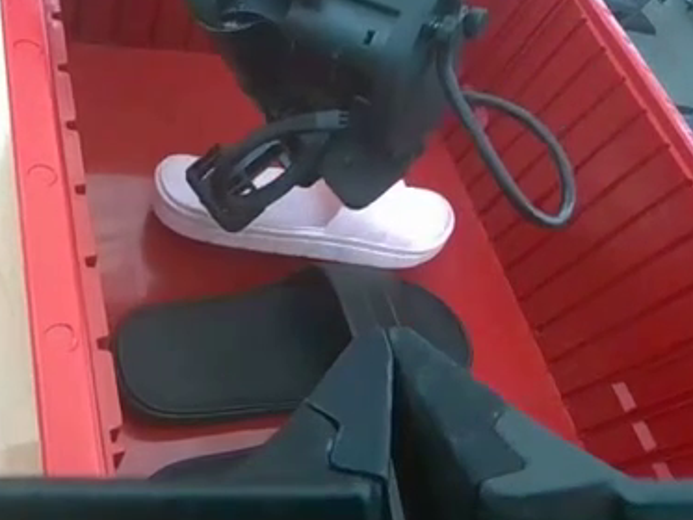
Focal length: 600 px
The z-distance from the camera to the point at (348, 212) is 46.4 cm.
In this image, the depth of the point at (80, 75) is roughly 49.9 cm.
The extra depth of the point at (614, 110) over the point at (314, 407) is 40.5 cm.
Straight-line distance, the point at (348, 212) to the point at (314, 407): 39.3 cm.
